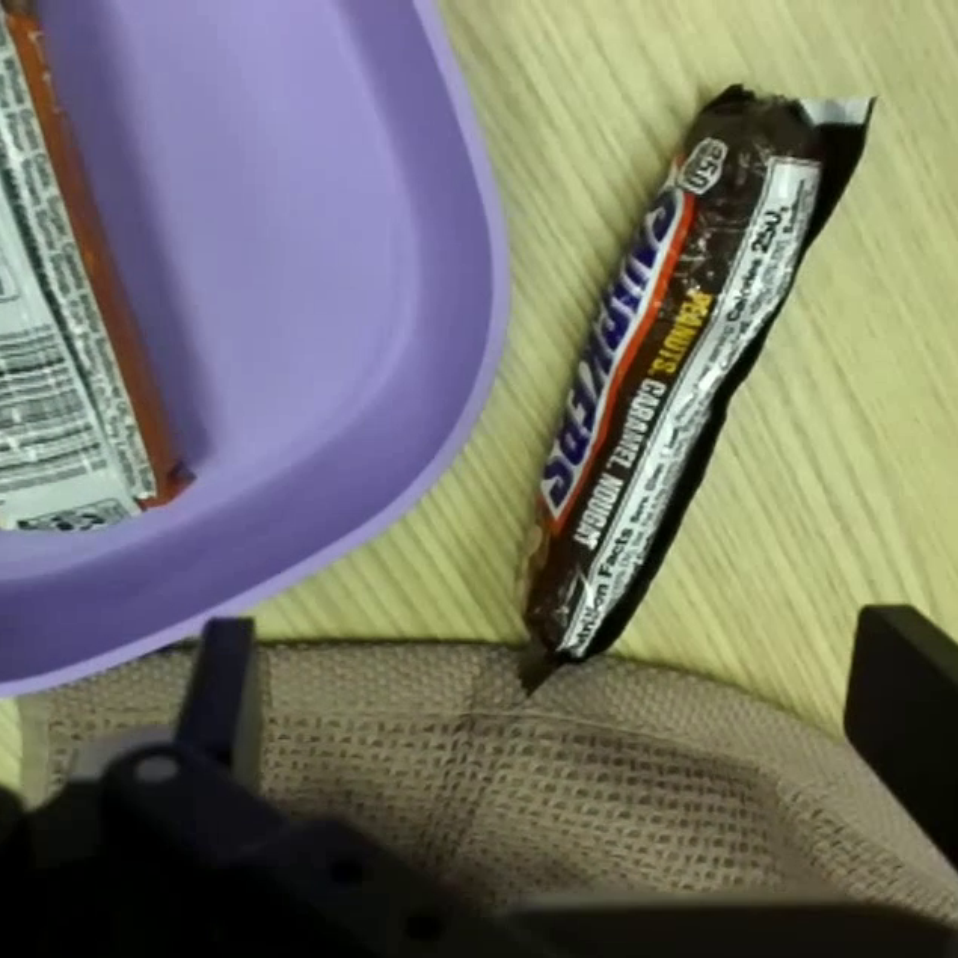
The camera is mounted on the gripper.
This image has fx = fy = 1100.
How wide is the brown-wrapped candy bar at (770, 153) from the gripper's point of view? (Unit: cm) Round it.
3
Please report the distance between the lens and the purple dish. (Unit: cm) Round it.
23
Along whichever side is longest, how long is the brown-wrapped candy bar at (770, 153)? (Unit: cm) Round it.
12
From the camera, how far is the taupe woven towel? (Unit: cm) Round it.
28
